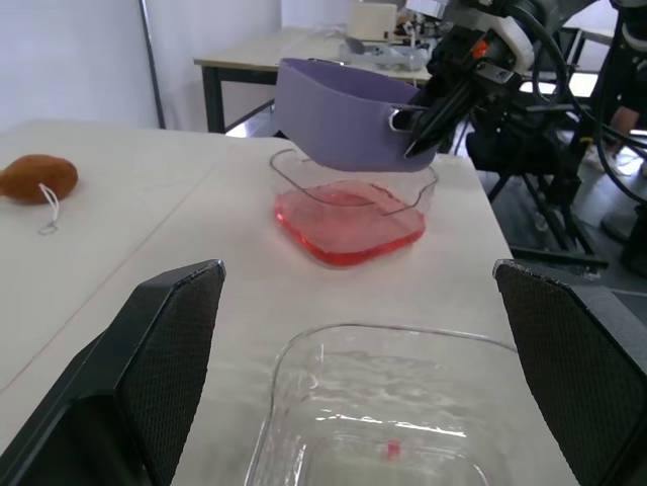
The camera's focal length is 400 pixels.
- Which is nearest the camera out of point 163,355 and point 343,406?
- point 163,355
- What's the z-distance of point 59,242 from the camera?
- 40.6cm
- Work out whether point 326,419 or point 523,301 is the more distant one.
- point 326,419
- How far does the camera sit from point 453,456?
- 24.5cm
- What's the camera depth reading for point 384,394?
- 27.6cm
